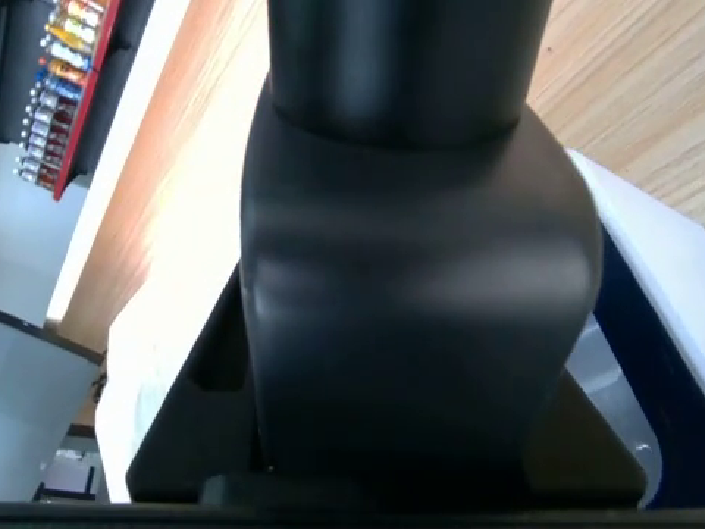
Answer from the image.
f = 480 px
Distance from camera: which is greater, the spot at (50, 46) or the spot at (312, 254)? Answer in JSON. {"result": "spot at (50, 46)"}
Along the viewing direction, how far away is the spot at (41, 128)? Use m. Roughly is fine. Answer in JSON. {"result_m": 1.9}
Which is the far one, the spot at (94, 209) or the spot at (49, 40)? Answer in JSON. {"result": "spot at (49, 40)"}
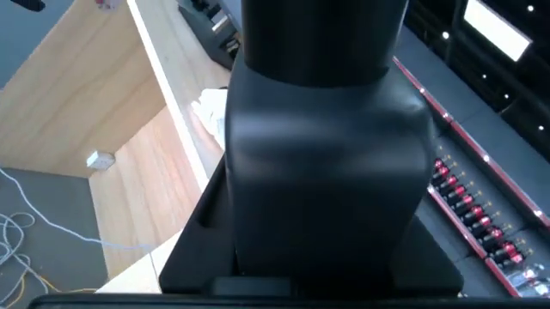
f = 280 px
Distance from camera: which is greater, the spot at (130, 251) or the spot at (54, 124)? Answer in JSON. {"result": "spot at (130, 251)"}
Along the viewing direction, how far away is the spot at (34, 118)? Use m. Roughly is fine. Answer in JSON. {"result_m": 1.0}
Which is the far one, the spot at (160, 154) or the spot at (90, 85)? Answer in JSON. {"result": "spot at (160, 154)"}
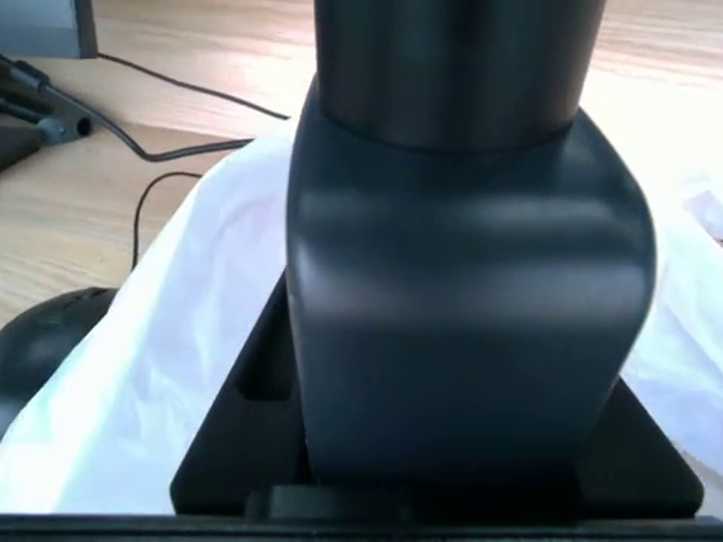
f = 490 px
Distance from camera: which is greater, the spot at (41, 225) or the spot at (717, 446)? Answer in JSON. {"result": "spot at (41, 225)"}
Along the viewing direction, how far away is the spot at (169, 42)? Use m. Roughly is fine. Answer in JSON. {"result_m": 0.4}
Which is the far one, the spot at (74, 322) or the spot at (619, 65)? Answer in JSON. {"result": "spot at (619, 65)"}
